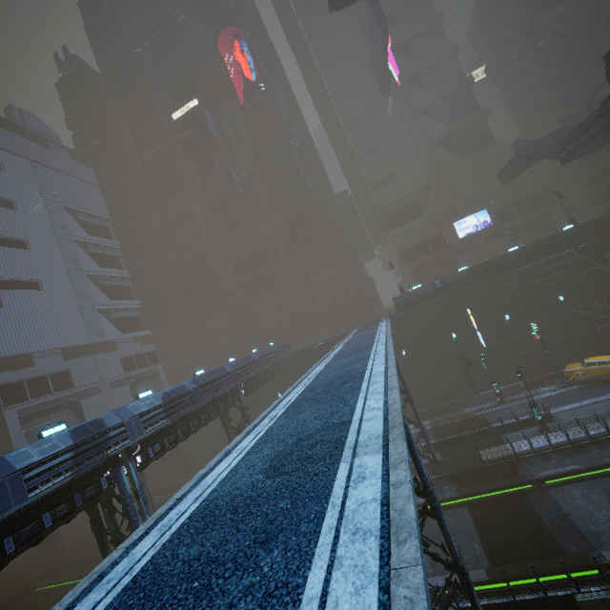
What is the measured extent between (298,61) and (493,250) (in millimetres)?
50822

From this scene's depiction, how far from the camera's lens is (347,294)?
5378 cm

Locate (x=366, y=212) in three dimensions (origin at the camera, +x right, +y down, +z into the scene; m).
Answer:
(11.41, -17.25, 56.62)

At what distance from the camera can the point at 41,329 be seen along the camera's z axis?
39.4 meters

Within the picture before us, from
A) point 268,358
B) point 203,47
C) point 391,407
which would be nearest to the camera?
point 391,407

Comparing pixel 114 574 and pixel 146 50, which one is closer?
pixel 114 574

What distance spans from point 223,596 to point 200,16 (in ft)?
280

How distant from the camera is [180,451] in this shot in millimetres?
46156

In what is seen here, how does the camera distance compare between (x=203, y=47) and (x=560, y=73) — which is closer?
(x=560, y=73)

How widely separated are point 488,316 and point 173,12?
264 feet

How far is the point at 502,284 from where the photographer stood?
115 ft

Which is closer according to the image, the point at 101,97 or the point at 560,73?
the point at 560,73

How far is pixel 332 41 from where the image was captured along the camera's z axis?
5462cm

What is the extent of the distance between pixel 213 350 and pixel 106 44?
6728 cm

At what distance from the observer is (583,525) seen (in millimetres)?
16656

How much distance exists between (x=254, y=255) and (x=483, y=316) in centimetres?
3779

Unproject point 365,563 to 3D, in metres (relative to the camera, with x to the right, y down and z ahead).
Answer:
(0.57, 2.45, 2.89)

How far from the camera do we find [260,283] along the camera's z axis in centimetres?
5506

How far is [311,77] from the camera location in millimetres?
58781

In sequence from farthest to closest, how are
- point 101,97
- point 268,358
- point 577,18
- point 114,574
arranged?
point 101,97, point 577,18, point 268,358, point 114,574

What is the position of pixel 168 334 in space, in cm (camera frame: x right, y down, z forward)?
(-2895, 615, 6456)

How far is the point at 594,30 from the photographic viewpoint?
42.1 metres

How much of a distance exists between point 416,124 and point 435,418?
4659cm
